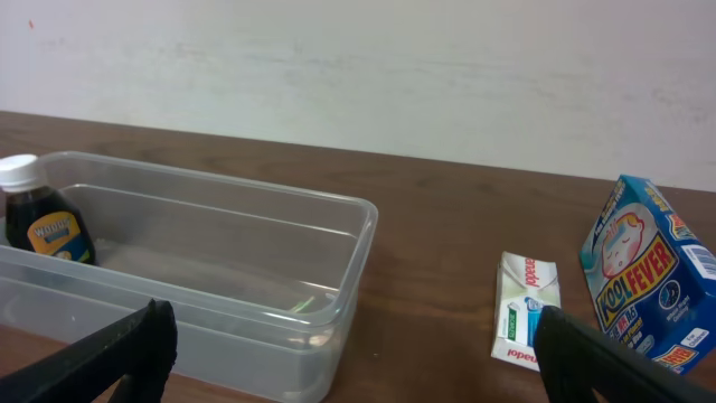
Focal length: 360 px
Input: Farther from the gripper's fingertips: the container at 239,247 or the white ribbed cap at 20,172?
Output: the white ribbed cap
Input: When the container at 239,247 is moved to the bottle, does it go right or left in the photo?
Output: left
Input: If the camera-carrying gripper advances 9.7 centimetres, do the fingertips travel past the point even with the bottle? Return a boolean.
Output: false
